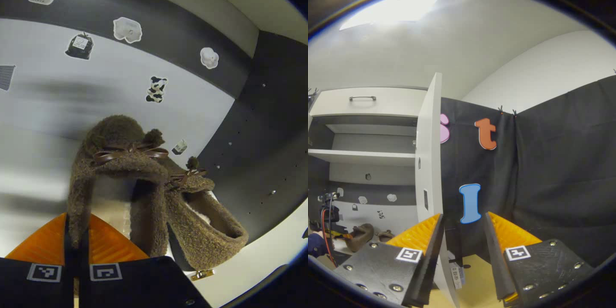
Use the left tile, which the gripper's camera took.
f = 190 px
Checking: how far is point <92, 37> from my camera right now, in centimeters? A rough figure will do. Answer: From the lens, point <92, 37> is about 20 cm away.
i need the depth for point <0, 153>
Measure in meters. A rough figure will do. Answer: Relative to the camera, point <0, 153> sits at a depth of 0.19 m.
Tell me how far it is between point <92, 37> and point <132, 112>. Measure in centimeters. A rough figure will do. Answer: A straight line from point <92, 37> to point <132, 112> would be 16 cm long.
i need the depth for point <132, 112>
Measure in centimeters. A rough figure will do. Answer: From the viewpoint of this photo, point <132, 112> is 32 cm away.
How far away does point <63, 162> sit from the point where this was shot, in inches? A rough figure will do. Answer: The camera sees point <63, 162> at a depth of 10 in.
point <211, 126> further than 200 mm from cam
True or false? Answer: True.
